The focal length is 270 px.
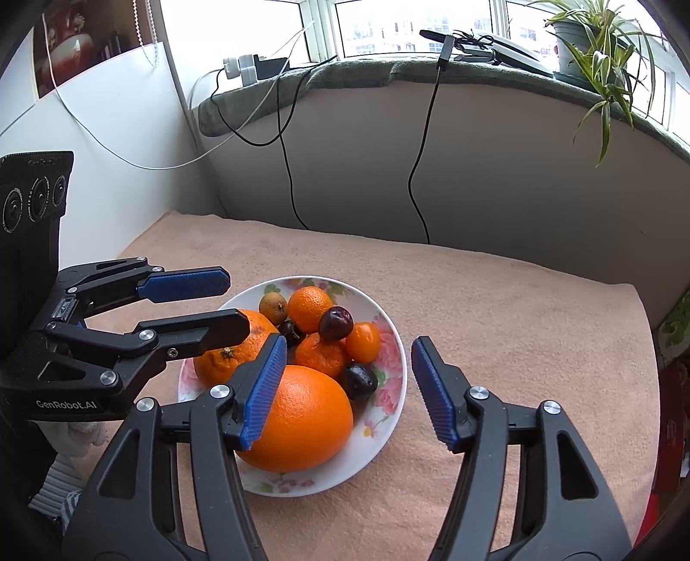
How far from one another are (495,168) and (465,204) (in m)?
0.075

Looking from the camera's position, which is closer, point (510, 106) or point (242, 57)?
point (510, 106)

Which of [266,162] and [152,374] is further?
[266,162]

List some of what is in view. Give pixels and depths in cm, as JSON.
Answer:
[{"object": "peach-coloured cloth", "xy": [496, 310], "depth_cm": 20.9}, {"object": "plum", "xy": [336, 322], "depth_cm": 16.3}, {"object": "oranges", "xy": [297, 418], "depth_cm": 11.2}, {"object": "plate", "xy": [388, 414], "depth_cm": 14.3}]

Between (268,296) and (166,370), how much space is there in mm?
147

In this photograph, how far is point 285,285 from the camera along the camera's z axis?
23.2cm

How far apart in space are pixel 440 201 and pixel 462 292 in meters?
0.191

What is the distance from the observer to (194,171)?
0.516m

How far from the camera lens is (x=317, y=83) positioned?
0.305 metres

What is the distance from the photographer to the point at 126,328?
0.860ft

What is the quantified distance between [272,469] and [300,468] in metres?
0.015

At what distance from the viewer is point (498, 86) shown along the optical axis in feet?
0.741

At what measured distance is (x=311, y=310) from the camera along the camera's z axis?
0.187 metres

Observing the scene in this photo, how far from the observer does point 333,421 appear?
12.1cm

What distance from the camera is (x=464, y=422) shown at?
0.064 meters

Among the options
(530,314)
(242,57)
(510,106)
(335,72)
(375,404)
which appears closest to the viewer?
(375,404)

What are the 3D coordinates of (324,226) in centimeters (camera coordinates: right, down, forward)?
(-4.1, -8.7, 49.9)

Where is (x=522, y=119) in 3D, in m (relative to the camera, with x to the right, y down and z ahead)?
(0.223, -0.193, 0.239)
